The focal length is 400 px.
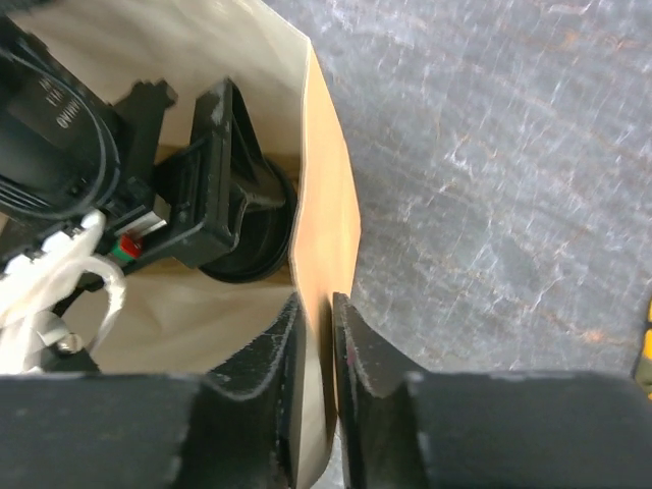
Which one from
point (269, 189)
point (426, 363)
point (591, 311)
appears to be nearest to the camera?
point (426, 363)

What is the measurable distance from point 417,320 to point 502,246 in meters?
0.107

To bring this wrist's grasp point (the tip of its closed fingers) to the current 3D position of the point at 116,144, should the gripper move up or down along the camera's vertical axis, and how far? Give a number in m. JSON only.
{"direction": "up", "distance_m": 0.059}

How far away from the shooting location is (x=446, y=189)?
37.5cm

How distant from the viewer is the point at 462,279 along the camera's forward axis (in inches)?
14.64

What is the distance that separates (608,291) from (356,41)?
13.29 inches

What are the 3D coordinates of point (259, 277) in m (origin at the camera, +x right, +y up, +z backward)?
(-0.043, -0.022, -0.267)

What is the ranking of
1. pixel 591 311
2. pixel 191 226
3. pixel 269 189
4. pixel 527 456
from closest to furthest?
pixel 527 456 → pixel 191 226 → pixel 269 189 → pixel 591 311

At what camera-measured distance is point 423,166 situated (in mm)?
376

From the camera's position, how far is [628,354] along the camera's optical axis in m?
0.369

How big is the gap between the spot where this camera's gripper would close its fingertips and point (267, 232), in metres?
0.114

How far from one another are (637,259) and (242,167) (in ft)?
1.241

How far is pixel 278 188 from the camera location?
0.246 m

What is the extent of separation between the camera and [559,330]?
37.0 centimetres

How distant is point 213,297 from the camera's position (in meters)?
0.325

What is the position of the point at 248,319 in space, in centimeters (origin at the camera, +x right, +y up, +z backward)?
(-6.2, -6.0, -32.5)

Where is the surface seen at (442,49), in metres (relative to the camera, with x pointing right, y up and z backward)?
(0.114, 0.188, -0.380)

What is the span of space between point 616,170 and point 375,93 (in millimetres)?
241

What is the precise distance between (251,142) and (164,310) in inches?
6.72

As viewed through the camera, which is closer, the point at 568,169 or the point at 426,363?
the point at 426,363

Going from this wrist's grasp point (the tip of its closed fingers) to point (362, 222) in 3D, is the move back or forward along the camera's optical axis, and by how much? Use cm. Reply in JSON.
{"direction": "forward", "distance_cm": 22.5}

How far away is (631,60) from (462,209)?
0.219 meters

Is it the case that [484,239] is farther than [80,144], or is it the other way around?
[484,239]

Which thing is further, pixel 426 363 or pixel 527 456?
pixel 426 363

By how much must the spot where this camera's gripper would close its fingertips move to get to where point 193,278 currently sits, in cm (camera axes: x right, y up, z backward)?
(-10.5, -0.6, -17.6)

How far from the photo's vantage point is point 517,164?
37.5 cm

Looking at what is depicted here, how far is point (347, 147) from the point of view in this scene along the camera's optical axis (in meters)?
0.377
